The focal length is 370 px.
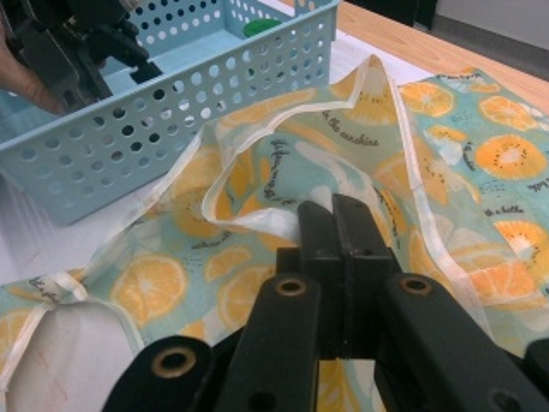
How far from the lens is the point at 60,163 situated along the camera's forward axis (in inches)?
9.89

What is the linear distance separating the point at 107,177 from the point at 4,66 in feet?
0.314

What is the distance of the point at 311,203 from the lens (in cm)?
12.0

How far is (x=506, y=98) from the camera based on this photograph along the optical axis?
0.311 m

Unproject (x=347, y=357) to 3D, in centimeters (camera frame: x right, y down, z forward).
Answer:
(1.6, 3.3, 8.0)

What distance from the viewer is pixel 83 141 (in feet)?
0.821

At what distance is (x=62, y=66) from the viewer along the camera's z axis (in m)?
0.254

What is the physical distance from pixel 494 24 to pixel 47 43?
176.8cm

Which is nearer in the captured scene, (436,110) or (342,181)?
(342,181)

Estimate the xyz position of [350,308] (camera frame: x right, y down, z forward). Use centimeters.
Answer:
(1.6, 2.2, 7.9)

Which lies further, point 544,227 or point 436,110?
point 436,110

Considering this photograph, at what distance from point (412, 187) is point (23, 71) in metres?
0.272

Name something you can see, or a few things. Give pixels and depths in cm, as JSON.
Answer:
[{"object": "fruit-print bag", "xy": [482, 155], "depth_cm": 27.5}]

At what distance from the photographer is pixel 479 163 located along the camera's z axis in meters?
0.271

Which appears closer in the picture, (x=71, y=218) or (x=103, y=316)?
(x=103, y=316)

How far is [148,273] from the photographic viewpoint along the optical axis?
246mm

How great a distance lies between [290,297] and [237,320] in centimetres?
16.1

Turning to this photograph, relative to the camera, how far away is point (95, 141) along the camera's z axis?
0.256 metres
